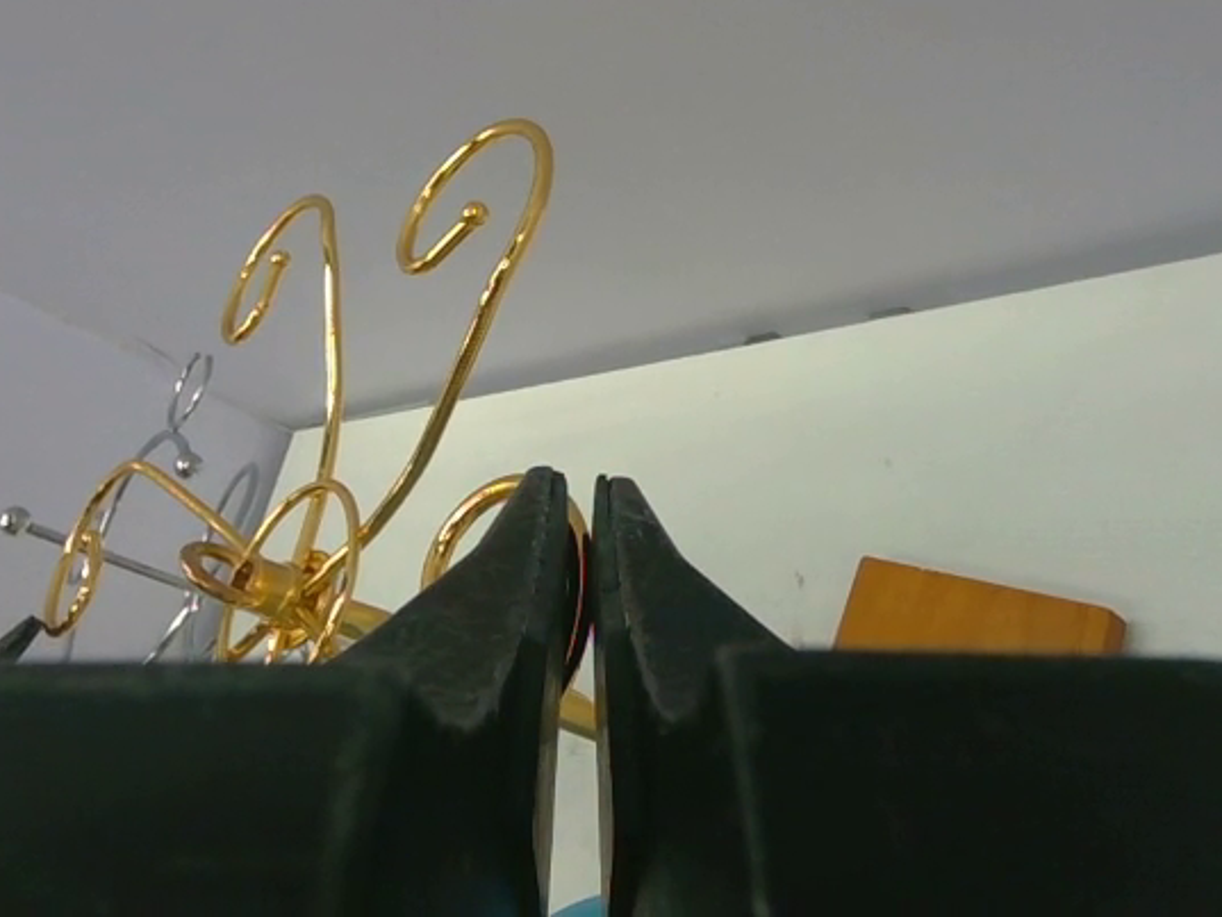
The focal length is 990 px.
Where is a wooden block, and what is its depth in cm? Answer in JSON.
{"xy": [915, 610], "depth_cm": 45.2}
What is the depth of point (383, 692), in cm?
3.3
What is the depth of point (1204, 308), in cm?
44.9
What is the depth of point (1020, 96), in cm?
41.9
